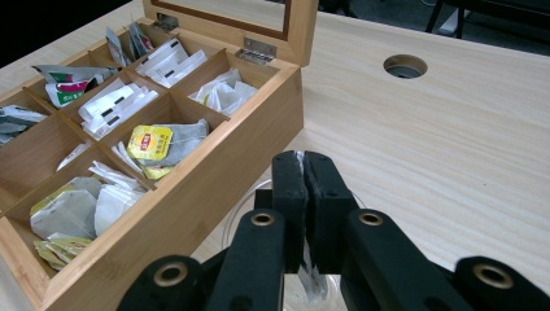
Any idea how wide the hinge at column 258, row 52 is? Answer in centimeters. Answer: 1.9 cm
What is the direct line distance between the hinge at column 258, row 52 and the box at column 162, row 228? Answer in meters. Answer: 0.171 m
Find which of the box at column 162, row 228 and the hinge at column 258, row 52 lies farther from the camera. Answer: The hinge
